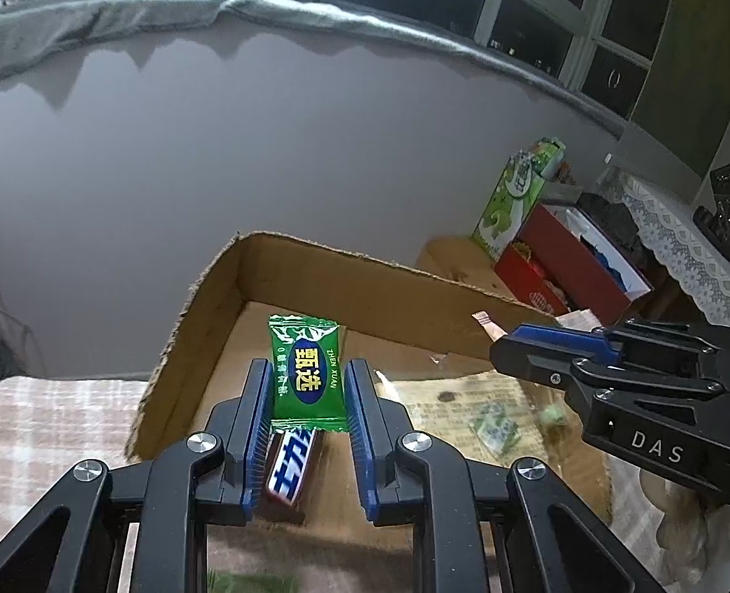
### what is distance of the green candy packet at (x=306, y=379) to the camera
5 inches

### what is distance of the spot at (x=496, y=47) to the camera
53 inches

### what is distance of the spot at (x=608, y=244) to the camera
30 inches

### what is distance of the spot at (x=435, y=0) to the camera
44 inches

